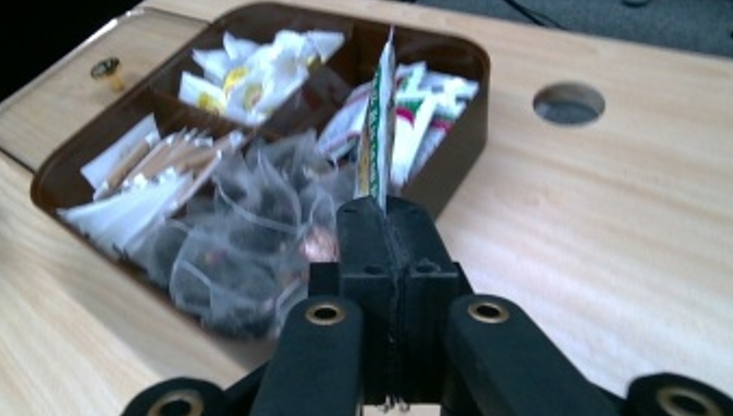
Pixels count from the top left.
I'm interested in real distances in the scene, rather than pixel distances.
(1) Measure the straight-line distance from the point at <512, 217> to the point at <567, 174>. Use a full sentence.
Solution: The segment joining the point at <512, 217> and the point at <567, 174> has a length of 2.0 in.
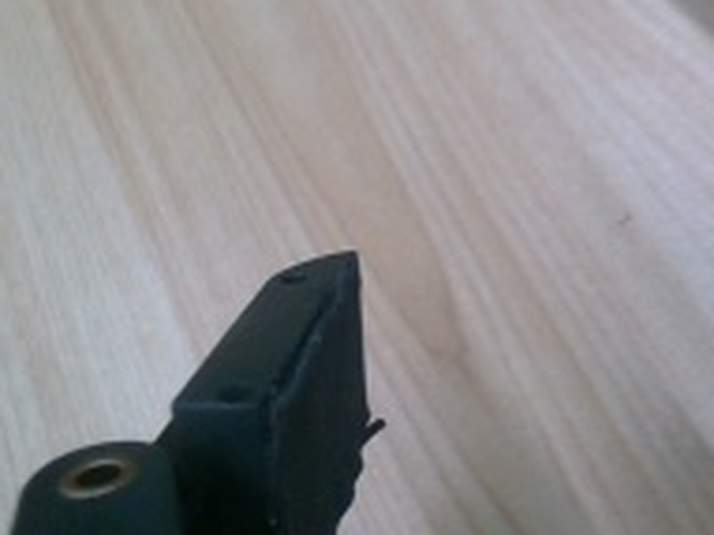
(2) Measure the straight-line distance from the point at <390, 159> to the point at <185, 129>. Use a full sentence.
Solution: The segment joining the point at <390, 159> and the point at <185, 129> has a length of 1.7 in.
